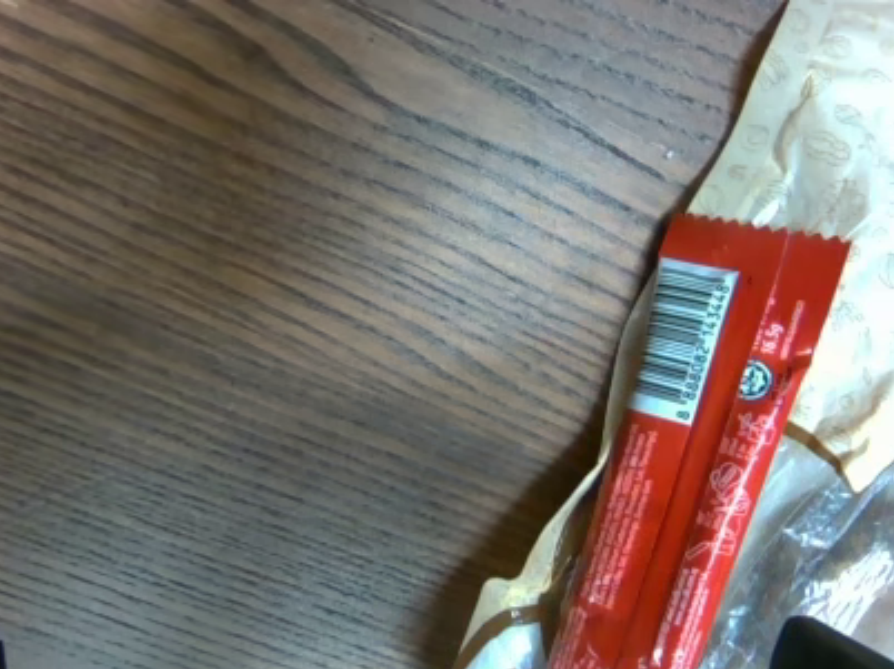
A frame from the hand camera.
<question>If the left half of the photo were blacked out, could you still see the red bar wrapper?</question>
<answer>yes</answer>
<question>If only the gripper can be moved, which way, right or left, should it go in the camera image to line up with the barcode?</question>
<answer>right</answer>
